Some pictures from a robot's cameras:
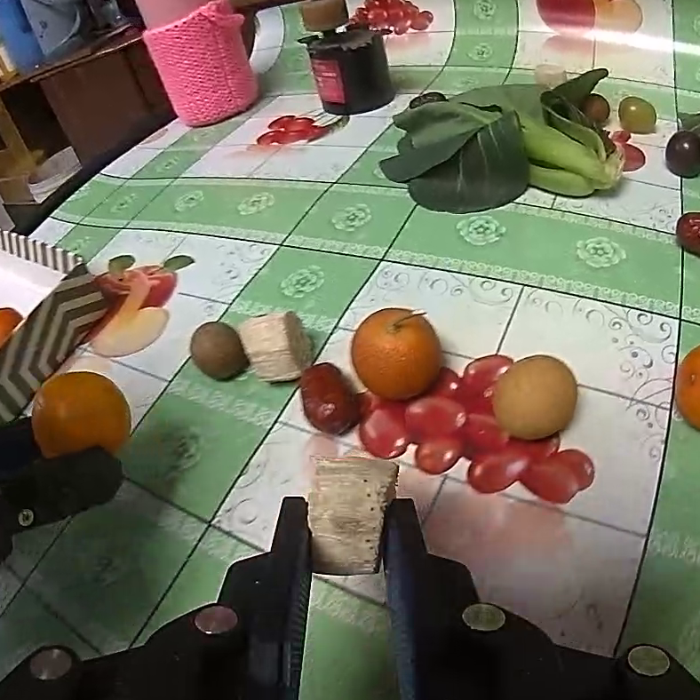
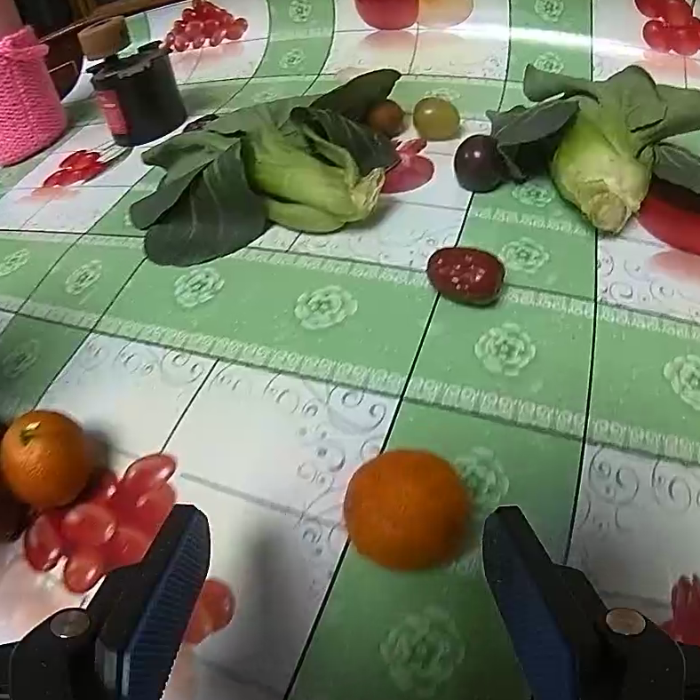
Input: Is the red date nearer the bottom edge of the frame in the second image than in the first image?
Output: No
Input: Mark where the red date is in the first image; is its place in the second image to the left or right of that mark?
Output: Right
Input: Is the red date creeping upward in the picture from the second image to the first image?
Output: No
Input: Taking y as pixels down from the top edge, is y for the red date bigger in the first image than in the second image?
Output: Yes
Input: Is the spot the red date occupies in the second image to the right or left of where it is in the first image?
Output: Right
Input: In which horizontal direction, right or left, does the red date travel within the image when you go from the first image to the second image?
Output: Right
